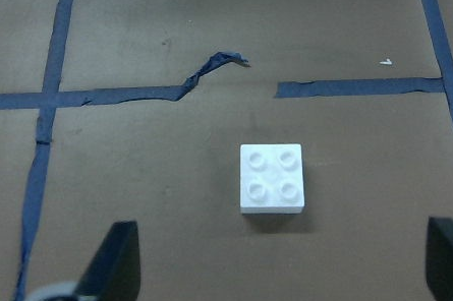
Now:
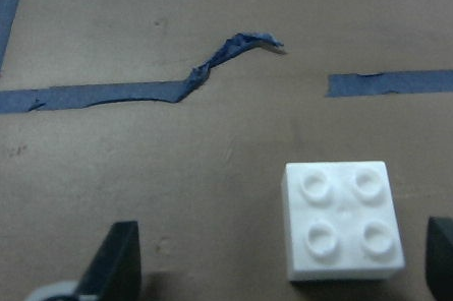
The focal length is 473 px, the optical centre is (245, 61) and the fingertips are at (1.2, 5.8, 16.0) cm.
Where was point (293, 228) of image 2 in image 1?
[241, 183]
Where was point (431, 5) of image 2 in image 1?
[354, 31]
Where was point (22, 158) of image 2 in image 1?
[79, 136]
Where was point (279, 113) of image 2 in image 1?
[243, 108]
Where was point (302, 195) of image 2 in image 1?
[248, 164]
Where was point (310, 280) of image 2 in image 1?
[251, 213]
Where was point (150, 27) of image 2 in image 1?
[159, 47]
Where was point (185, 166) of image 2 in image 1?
[181, 143]
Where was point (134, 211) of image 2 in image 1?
[149, 170]
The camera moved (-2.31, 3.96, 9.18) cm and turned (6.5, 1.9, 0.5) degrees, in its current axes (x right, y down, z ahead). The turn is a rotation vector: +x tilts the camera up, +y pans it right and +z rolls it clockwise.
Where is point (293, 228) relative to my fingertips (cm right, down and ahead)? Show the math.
In image 1: (241, 183)
Lens distortion: small
Without the rotation = (241, 183) rotated by (-6.5, -1.9, -0.5) degrees = (226, 242)
Parallax in x = 226 − 293 = -67 px
Pixels from centre = 226 − 245 = -19 px
Depth = (focal length × move right − pixels from centre × move ahead) / parallax = (473 × (-2.31) − (-19) × 9.18) / (-67) = (-1092.63 − (-174.42)) / (-67) = -918.21 / (-67) = 13.7 cm
Right of the camera = (x − centre x) × depth / focal length = (293 − 245) × 13.7 / 473 = 1.4 cm
Down from the camera = (y − centre y) × depth / focal length = (228 − 61) × 13.7 / 473 = 4.8 cm
Offset = (right, down, depth) − fingertips = (1.4, 4.8, 13.7) − (1.2, 5.8, 16.0) = (0.2, -1.0, -2.3) cm
Would the fingertips close on that exact spot? maybe
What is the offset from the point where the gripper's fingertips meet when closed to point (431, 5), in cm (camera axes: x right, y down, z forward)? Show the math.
In image 1: (354, 31)
Lens distortion: small
Without the rotation = (354, 31) rotated by (-6.5, -1.9, -0.5) degrees = (337, 84)
Parallax in x = 337 − 431 = -94 px
Pixels from centre = 337 − 245 = 92 px
Depth = (focal length × move right − pixels from centre × move ahead) / parallax = (473 × (-2.31) − 92 × 9.18) / (-94) = (-1092.63 − 844.56) / (-94) = -1937.19 / (-94) = 20.6 cm
Right of the camera = (x − centre x) × depth / focal length = (431 − 245) × 20.6 / 473 = 8.1 cm
Down from the camera = (y − centre y) × depth / focal length = (5 − 61) × 20.6 / 473 = -2.4 cm
Offset = (right, down, depth) − fingertips = (8.1, -2.4, 20.6) − (1.2, 5.8, 16.0) = (6.9, -8.2, 4.6) cm
Would the fingertips close on that exact spot? no
